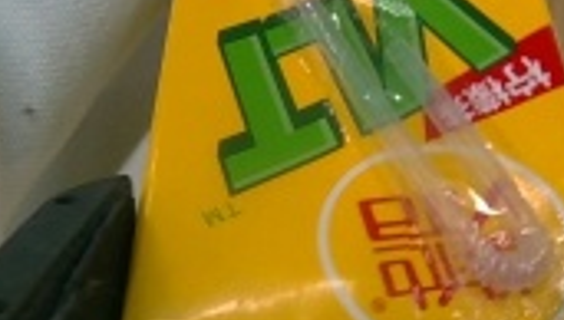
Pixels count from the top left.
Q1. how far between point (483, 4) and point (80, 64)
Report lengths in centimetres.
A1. They're about 7 centimeters apart.

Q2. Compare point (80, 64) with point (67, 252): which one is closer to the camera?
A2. That's point (67, 252).

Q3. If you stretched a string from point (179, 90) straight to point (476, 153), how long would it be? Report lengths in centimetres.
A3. I'd say 4 centimeters.

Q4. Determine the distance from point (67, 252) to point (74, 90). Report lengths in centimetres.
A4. Close to 6 centimeters.

